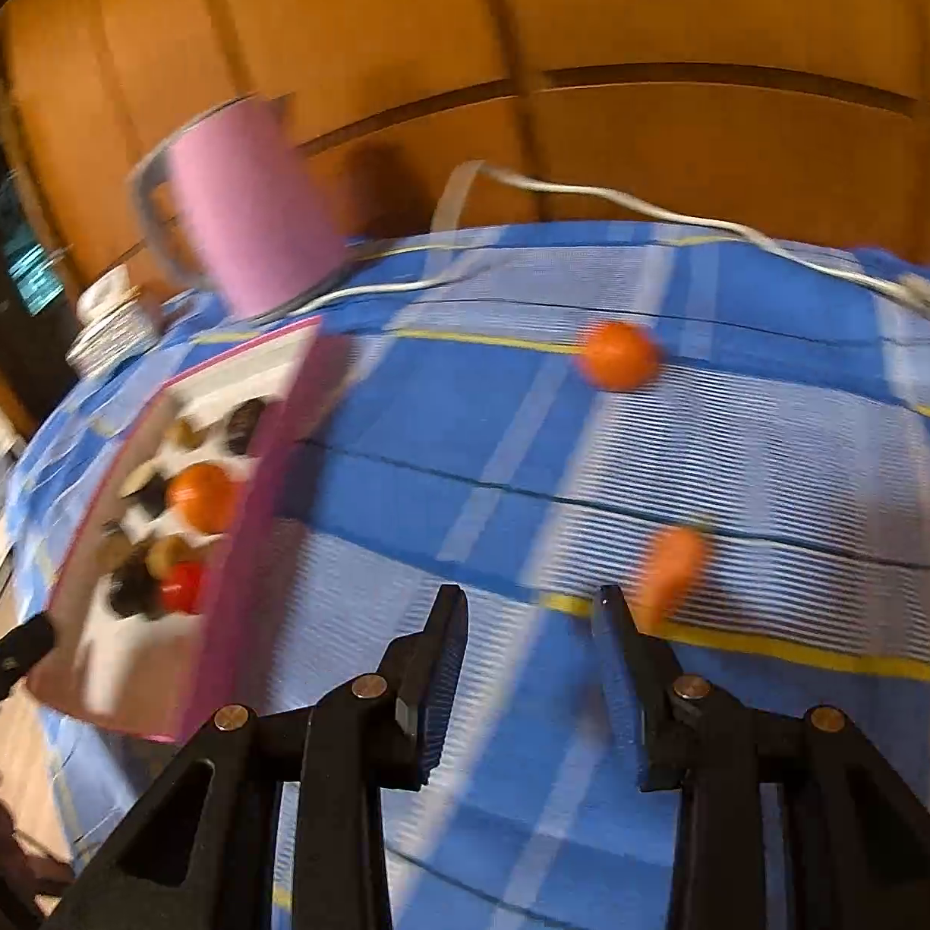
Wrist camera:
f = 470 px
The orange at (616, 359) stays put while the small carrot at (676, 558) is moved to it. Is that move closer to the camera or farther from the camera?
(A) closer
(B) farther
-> (B)
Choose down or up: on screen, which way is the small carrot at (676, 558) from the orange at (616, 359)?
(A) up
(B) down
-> (B)
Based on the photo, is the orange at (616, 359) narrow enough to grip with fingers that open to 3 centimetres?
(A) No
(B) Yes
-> (A)
